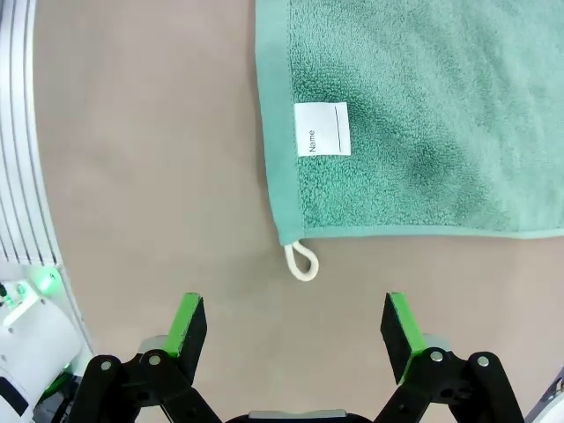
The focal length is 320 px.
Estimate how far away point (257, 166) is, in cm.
18.8
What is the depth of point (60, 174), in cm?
18.7
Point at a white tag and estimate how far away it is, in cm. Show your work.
Position in the image: (322, 129)
Opposite edges: (295, 129), (348, 128)
Apparent size = sqrt((348 - 295)**2 + (129 - 128)**2) = 53 px
Physical size ~ 3.1 cm
Depth = focal length * physical size / apparent size = 320 * 3.1 / 53 = 18.7 cm
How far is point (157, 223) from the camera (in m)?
0.201
